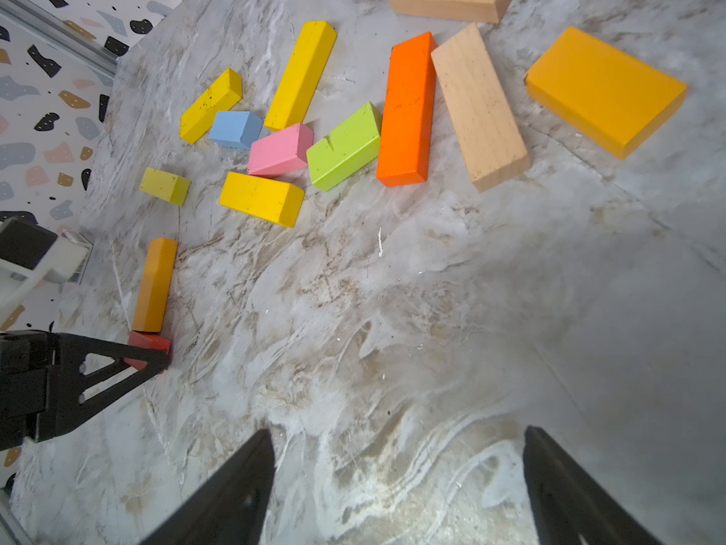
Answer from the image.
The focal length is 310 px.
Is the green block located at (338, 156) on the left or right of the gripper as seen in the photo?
left
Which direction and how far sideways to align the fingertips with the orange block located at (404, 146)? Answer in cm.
0.1 cm right
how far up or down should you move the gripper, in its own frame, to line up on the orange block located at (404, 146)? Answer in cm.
6.8 cm up
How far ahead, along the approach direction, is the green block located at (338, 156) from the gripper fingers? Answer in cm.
around 15.7 cm
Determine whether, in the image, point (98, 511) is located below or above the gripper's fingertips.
below
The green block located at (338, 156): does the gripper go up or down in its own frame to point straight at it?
up
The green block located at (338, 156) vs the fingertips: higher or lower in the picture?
higher
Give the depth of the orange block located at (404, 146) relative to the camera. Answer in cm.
around 18.3 cm
